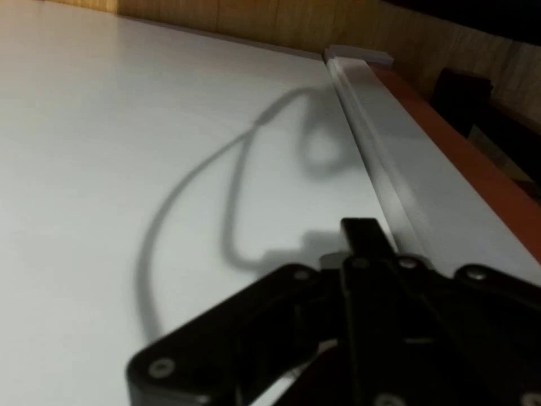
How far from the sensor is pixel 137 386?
81mm

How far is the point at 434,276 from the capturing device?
12.2 cm

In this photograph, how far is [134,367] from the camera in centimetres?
8.7

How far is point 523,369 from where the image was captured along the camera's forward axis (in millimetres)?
75

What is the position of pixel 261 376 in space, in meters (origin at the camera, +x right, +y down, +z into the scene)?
(-0.002, 0.046, 0.110)

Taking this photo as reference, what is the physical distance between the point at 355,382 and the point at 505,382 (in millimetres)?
27

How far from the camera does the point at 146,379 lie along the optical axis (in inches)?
3.25

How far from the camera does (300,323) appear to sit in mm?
120

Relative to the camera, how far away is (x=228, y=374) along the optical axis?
8.7cm

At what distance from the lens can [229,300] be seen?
0.361 ft

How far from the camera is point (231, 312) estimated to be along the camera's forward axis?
10.4 cm

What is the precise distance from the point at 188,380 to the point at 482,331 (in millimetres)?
64

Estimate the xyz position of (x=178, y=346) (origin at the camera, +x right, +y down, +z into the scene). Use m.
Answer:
(-0.020, 0.032, 0.092)

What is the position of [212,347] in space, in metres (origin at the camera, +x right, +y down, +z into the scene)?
(-0.013, 0.032, 0.092)
